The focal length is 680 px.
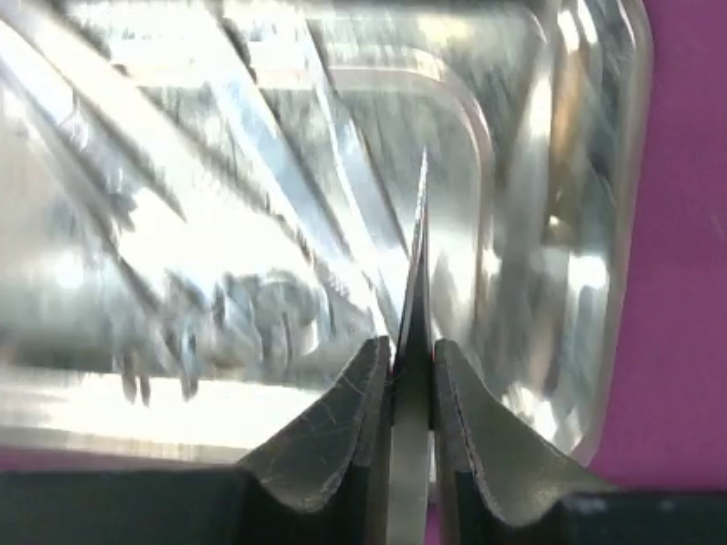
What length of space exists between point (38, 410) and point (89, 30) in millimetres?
129

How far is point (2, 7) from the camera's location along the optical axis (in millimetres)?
187

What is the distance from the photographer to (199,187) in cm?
19.6

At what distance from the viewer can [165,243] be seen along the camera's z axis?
8.08 inches

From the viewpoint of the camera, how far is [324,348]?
20.9 centimetres

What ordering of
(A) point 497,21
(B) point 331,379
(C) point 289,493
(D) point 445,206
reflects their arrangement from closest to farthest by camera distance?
1. (C) point 289,493
2. (A) point 497,21
3. (D) point 445,206
4. (B) point 331,379

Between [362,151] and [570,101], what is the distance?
5.6 cm

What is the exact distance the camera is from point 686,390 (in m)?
0.193

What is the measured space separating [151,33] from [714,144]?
0.487 feet

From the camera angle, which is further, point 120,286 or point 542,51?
point 120,286

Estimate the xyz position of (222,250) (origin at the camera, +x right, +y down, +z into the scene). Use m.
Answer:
(-0.041, -0.007, 0.203)

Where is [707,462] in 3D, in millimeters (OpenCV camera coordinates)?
(106, 59, 201)

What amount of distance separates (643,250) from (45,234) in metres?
0.174

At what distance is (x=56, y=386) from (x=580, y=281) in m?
0.173

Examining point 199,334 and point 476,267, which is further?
point 199,334

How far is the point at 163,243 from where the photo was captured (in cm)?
20.5

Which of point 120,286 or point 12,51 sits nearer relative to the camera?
point 12,51

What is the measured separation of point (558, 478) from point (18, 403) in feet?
0.710

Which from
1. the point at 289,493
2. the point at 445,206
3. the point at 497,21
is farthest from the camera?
the point at 445,206

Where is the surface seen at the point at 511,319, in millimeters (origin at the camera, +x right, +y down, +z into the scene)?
(43, 13, 194)

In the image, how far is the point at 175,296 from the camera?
21.2 cm

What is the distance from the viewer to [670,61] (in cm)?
16.1

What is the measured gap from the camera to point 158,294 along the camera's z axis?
213 mm
